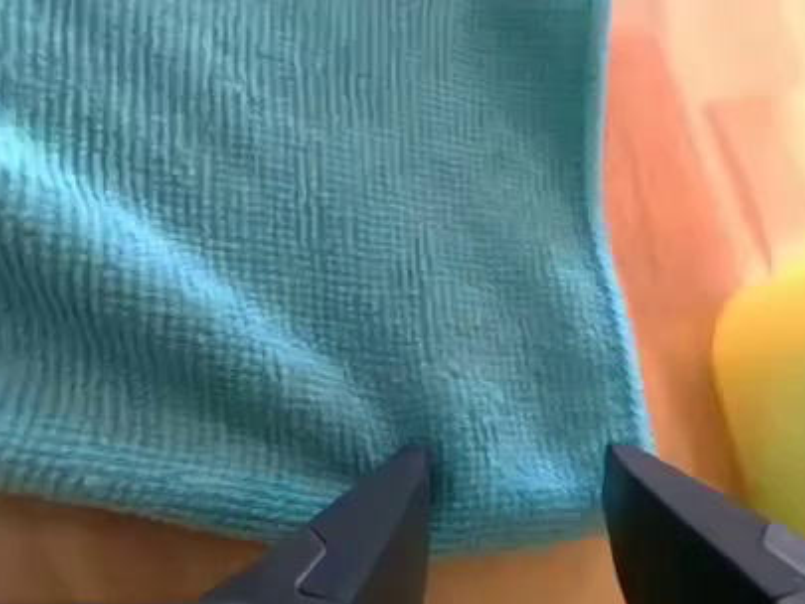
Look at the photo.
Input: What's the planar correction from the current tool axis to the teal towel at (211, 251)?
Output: You'd move 2.0in left and 1.4in up.
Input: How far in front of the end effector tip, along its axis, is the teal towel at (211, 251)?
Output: Still 0.3in.
